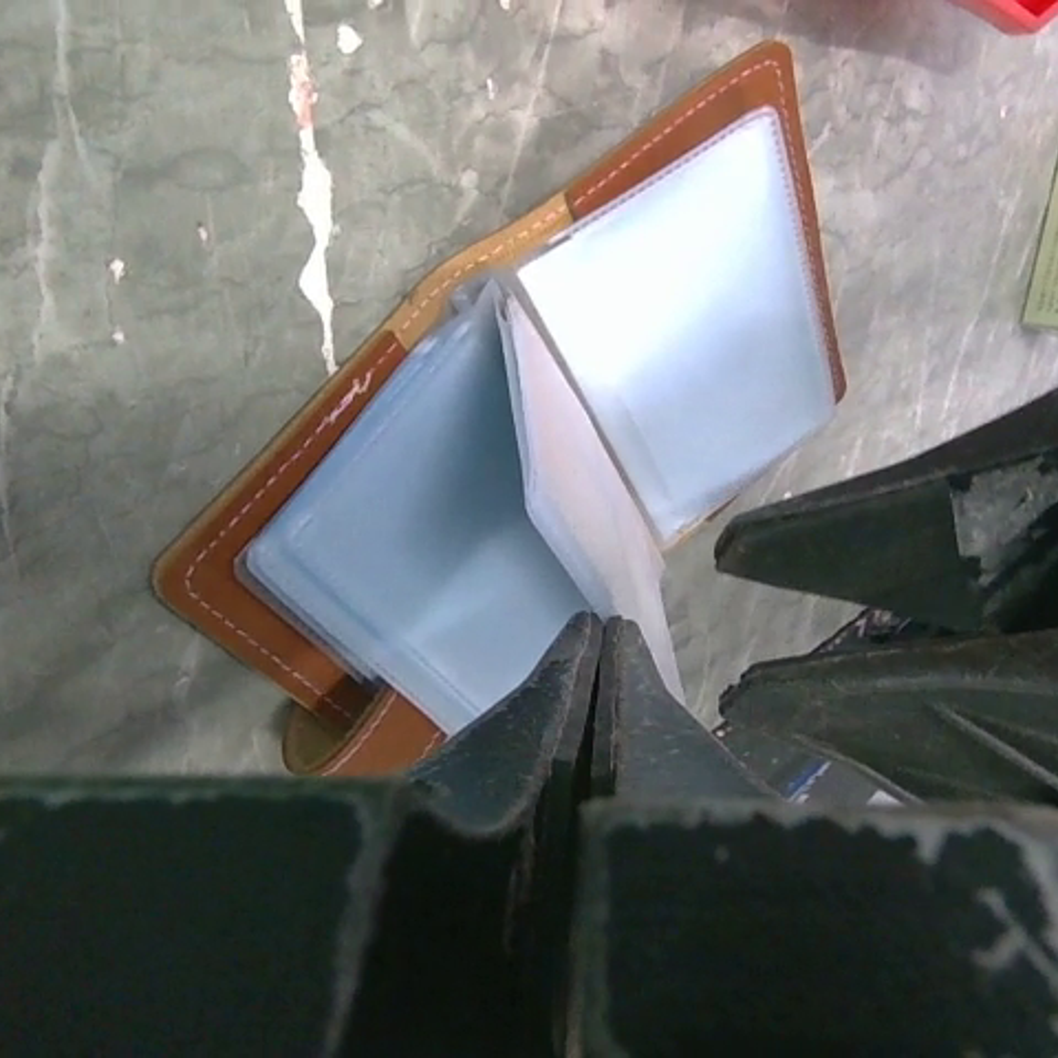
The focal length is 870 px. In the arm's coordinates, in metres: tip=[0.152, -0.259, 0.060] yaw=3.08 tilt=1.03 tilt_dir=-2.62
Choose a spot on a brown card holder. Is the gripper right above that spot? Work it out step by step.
Brown card holder: pixel (351, 728)
Spot straight below the gripper: (500, 591)
Gap right in the image ≈ -0.028 m
Gap up in the image ≈ -0.023 m
Image right, in the arm's axes = (cos(yaw), sin(yaw)) = (cos(3.08), sin(3.08)) = (-0.998, 0.062)
Image up, in the arm's axes = (-sin(yaw), cos(yaw)) = (-0.062, -0.998)
Move = gap right × image right + gap up × image up = -0.028 × (-0.998, 0.062) + (-0.023) × (-0.062, -0.998) = (0.029, 0.021) m
Target = tip + move = (0.152, -0.259) + (0.029, 0.021) = (0.181, -0.238) m
Length of the move = √(0.029² + 0.021²) = 0.036 m
Lined up (within 0.02 m)? 0.036 ≥ 0.02, so no
